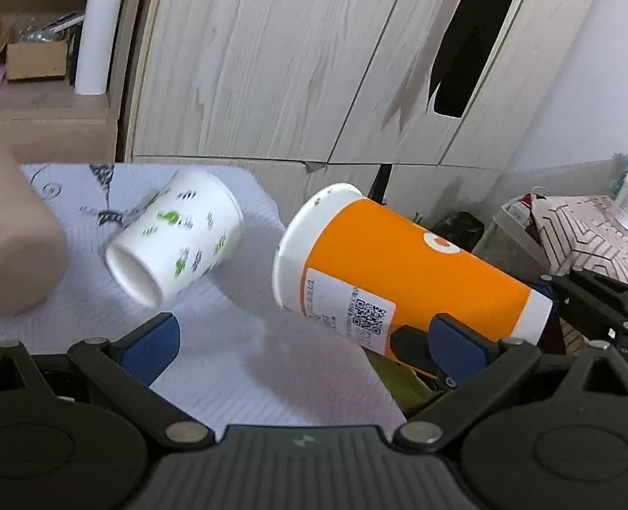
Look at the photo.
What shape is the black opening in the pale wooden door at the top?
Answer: Elongated with rounded corners
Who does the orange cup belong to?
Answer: I can't tell who owns it from this photo.
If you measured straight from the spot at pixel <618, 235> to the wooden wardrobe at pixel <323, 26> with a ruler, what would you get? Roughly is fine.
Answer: 594 millimetres
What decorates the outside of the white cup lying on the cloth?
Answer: Small green leaf-like prints
